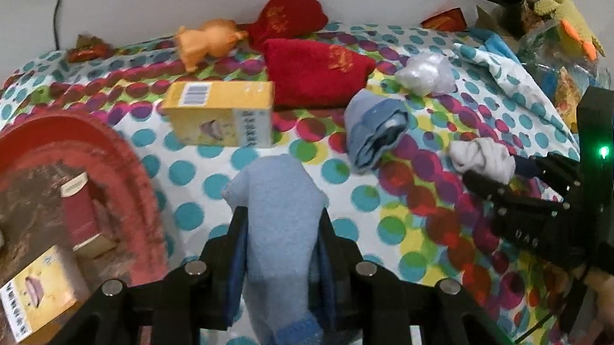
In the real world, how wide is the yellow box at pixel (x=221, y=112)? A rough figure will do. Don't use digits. Six centimetres
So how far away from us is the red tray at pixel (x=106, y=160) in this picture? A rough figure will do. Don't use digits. Twenty-three centimetres
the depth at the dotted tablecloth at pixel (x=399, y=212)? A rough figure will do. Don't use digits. Twenty-one centimetres
